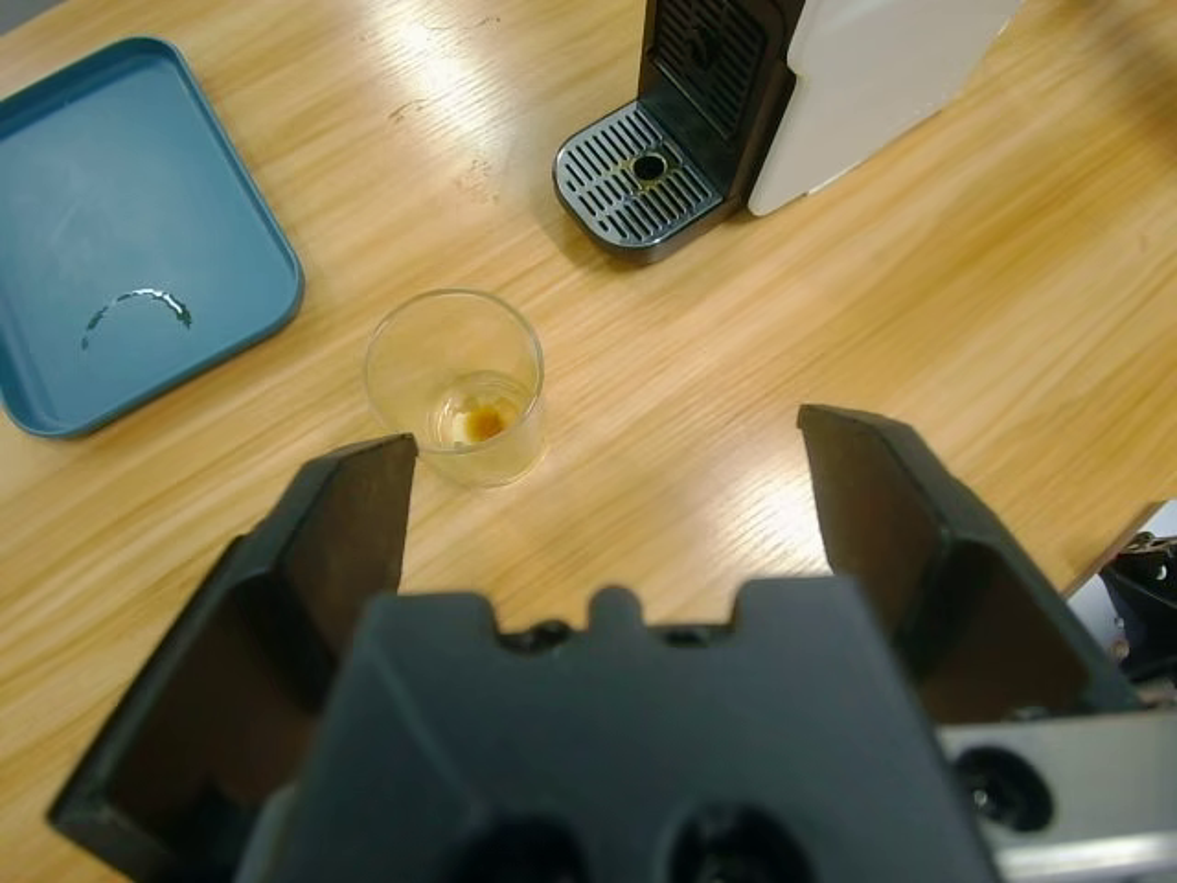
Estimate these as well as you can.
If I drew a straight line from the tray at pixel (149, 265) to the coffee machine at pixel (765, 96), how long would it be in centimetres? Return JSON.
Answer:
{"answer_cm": 34.1}
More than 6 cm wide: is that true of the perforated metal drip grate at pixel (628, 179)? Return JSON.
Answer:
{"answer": true}
